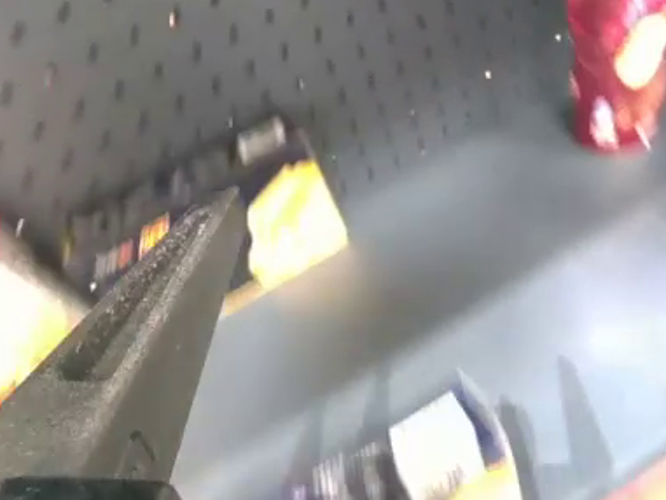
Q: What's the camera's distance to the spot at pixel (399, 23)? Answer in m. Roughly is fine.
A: 0.40 meters
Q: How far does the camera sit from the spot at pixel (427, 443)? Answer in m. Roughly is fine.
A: 0.28 meters
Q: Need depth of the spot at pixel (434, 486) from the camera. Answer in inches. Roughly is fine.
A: 11 inches
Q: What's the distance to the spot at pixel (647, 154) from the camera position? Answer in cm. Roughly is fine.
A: 40 centimeters
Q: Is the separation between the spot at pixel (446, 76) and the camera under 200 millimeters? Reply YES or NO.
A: NO
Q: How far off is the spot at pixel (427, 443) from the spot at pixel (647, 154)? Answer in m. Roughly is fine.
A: 0.28 meters
